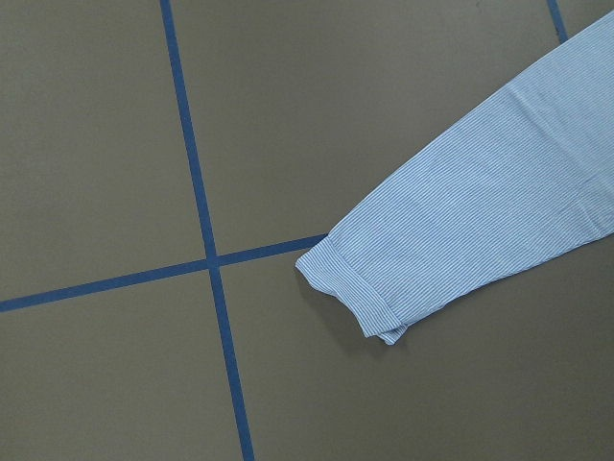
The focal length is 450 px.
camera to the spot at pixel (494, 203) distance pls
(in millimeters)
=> 436 mm or so.
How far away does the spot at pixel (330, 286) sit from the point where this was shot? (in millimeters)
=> It's 406 mm away.
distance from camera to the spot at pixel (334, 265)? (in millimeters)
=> It's roughly 417 mm from the lens.
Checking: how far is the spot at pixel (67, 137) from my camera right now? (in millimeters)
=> Looks like 432 mm.
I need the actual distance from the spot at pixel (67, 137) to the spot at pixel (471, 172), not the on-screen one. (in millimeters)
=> About 396 mm.
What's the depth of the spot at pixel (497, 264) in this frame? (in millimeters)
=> I'd estimate 426 mm.
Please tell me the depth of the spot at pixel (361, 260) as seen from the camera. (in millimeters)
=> 420 mm or so.
